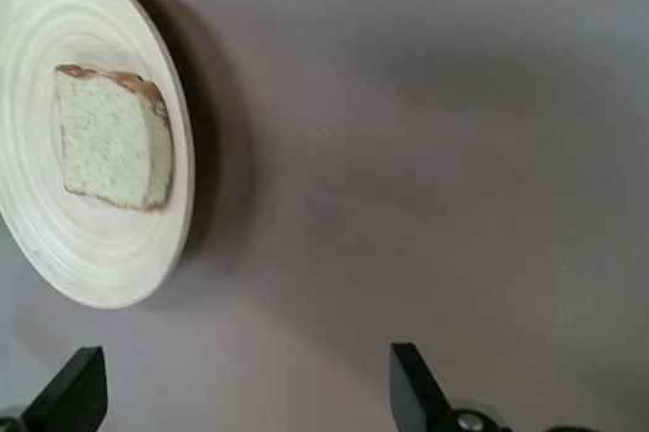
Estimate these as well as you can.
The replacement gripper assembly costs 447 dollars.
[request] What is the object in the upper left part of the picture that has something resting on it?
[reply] It is a round, pale plate with a pattern of concentric rings.
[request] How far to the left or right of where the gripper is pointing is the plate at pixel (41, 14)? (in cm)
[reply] Left: 19.5cm.
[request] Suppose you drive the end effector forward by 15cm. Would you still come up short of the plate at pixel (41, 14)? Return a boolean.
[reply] True
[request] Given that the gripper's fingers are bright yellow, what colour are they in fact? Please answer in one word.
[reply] Black
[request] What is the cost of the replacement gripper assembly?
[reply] The replacement gripper assembly costs 447 dollars.
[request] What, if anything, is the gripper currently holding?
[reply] The gripper is not holding anything.
